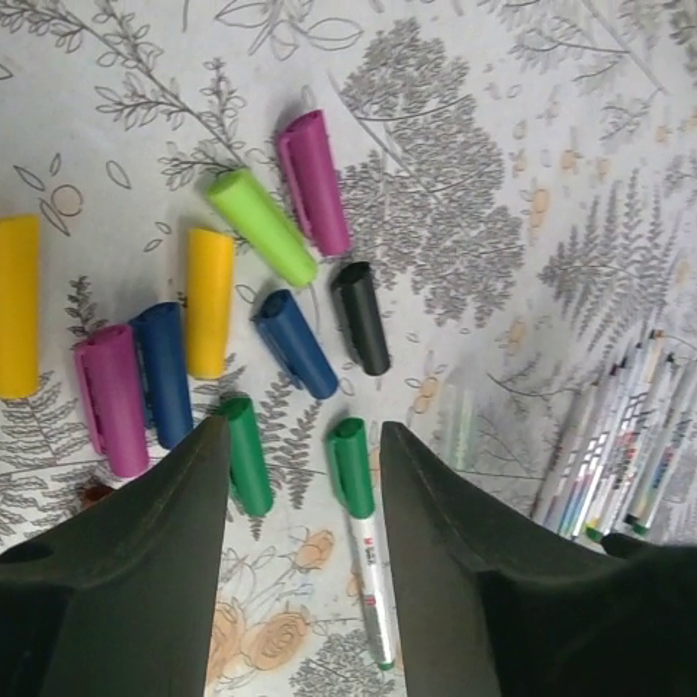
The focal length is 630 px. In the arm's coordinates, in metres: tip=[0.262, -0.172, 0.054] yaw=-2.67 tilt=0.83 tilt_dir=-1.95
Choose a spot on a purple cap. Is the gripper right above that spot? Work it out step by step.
Purple cap: pixel (304, 151)
Where the gripper would land: (219, 380)
Offset right in the picture ≈ 0.030 m
Offset up in the picture ≈ 0.061 m
Picture right, in the arm's axes = (cos(yaw), sin(yaw)) = (cos(-2.67), sin(-2.67)) = (-0.891, -0.454)
Picture up, in the arm's axes = (-sin(yaw), cos(yaw)) = (0.454, -0.891)
Move = offset right × picture right + offset up × picture up = 0.030 × (-0.891, -0.454) + 0.061 × (0.454, -0.891) = (0.001, -0.068) m
Target = tip + move = (0.262, -0.172) + (0.001, -0.068) = (0.263, -0.240) m
Distance to move = √(0.001² + (-0.068)²) = 0.068 m
Lined up (within 0.02 m)? 0.068 ≥ 0.02, so no
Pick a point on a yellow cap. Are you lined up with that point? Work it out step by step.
Yellow cap: pixel (0, 240)
Where the gripper would land: (219, 380)
Offset right in the picture ≈ -0.052 m
Offset up in the picture ≈ 0.046 m
Picture right, in the arm's axes = (cos(yaw), sin(yaw)) = (cos(-2.67), sin(-2.67)) = (-0.891, -0.454)
Picture up, in the arm's axes = (-sin(yaw), cos(yaw)) = (0.454, -0.891)
Move = offset right × picture right + offset up × picture up = -0.052 × (-0.891, -0.454) + 0.046 × (0.454, -0.891) = (0.067, -0.017) m
Target = tip + move = (0.262, -0.172) + (0.067, -0.017) = (0.329, -0.189) m
Distance to move = √(0.067² + (-0.017)²) = 0.069 m
Lined up (within 0.02 m)? 0.069 ≥ 0.02, so no
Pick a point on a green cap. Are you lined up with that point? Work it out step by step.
Green cap: pixel (240, 199)
Where the gripper would land: (219, 380)
Offset right in the picture ≈ 0.008 m
Offset up in the picture ≈ 0.050 m
Picture right, in the arm's axes = (cos(yaw), sin(yaw)) = (cos(-2.67), sin(-2.67)) = (-0.891, -0.454)
Picture up, in the arm's axes = (-sin(yaw), cos(yaw)) = (0.454, -0.891)
Move = offset right × picture right + offset up × picture up = 0.008 × (-0.891, -0.454) + 0.050 × (0.454, -0.891) = (0.016, -0.048) m
Target = tip + move = (0.262, -0.172) + (0.016, -0.048) = (0.278, -0.220) m
Distance to move = √(0.016² + (-0.048)²) = 0.051 m
Lined up (within 0.02 m)? 0.051 ≥ 0.02, so no
